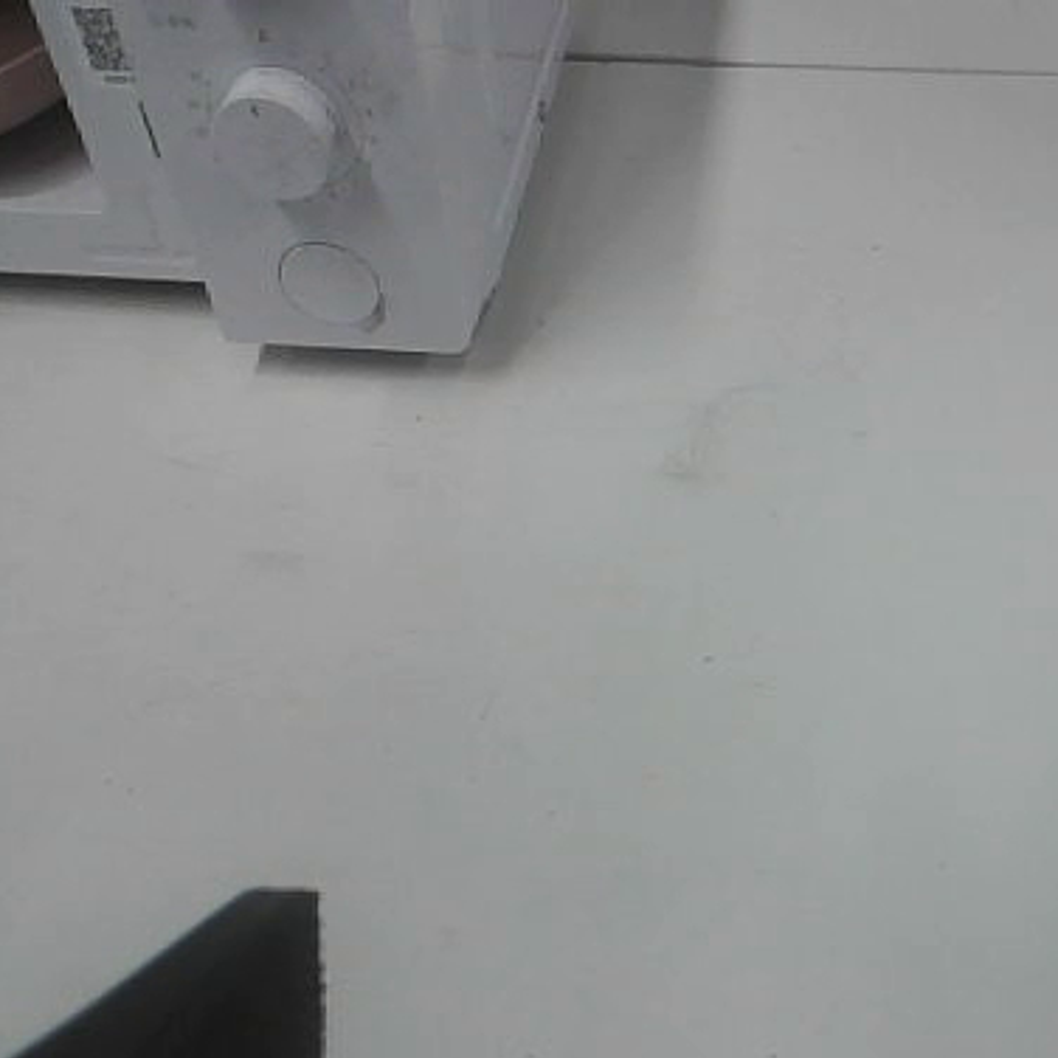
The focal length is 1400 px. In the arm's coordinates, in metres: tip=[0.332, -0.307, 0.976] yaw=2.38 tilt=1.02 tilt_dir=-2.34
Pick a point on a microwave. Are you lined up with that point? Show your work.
Microwave: pixel (370, 170)
Going straight down, the gripper lands: below the image
Offset right in the image ~ -0.109 m
Offset up in the image ~ 0.349 m
Image right, in the arm's axes = (cos(yaw), sin(yaw)) = (cos(2.38), sin(2.38)) = (-0.724, 0.690)
Image up, in the arm's axes = (-sin(yaw), cos(yaw)) = (-0.690, -0.724)
Move = offset right * image right + offset up * image up = -0.109 * (-0.724, 0.690) + 0.349 * (-0.690, -0.724) = (-0.162, -0.328) m
Target = tip + move = (0.332, -0.307) + (-0.162, -0.328) = (0.170, -0.635) m
Length of the move = sqrt((-0.162)**2 + (-0.328)**2) = 0.366 m
Lined up (within 0.02 m)? 0.366 >= 0.02, so no
